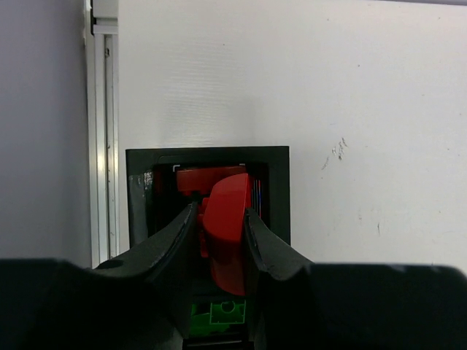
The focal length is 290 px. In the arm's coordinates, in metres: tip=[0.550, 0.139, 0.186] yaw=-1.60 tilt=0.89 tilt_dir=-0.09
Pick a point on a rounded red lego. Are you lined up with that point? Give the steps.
Rounded red lego: at (226, 219)
Where the gripper would land if it went straight down: (221, 210)
Error right in the picture ≈ 0.002 m
Error up in the picture ≈ -0.002 m
Picture right, in the arm's axes = (cos(yaw), sin(yaw)) = (cos(-1.60), sin(-1.60)) = (-0.029, -1.000)
Picture up, in the arm's axes = (-sin(yaw), cos(yaw)) = (1.000, -0.029)
Move = error right × picture right + error up × picture up = 0.002 × (-0.029, -1.000) + (-0.002) × (1.000, -0.029) = (-0.002, -0.002) m
New position = tip + move = (0.550, 0.139) + (-0.002, -0.002) = (0.548, 0.137) m
Length of the move = √((-0.002)² + (-0.002)²) = 0.003 m
Lined up (within 0.02 m)? 0.003 < 0.02, so yes
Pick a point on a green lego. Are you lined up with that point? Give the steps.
Green lego: at (226, 313)
Where the gripper would land if it went straight down: (221, 210)
Error right in the picture ≈ 0.010 m
Error up in the picture ≈ -0.104 m
Picture right, in the arm's axes = (cos(yaw), sin(yaw)) = (cos(-1.60), sin(-1.60)) = (-0.029, -1.000)
Picture up, in the arm's axes = (-sin(yaw), cos(yaw)) = (1.000, -0.029)
Move = error right × picture right + error up × picture up = 0.010 × (-0.029, -1.000) + (-0.104) × (1.000, -0.029) = (-0.104, -0.007) m
New position = tip + move = (0.550, 0.139) + (-0.104, -0.007) = (0.446, 0.132) m
Length of the move = √((-0.104)² + (-0.007)²) = 0.104 m
Lined up (within 0.02 m)? 0.104 ≥ 0.02, so no
